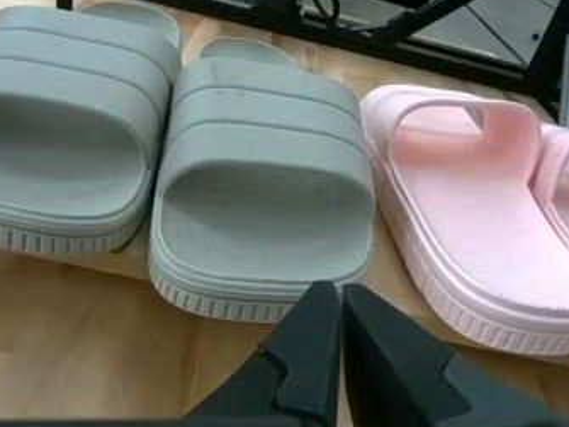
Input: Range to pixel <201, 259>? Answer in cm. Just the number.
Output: 20.4
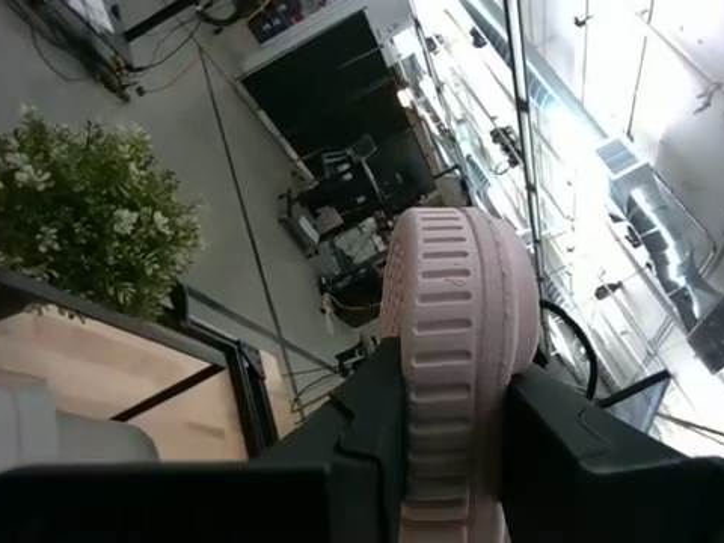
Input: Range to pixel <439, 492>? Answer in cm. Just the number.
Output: 8.8
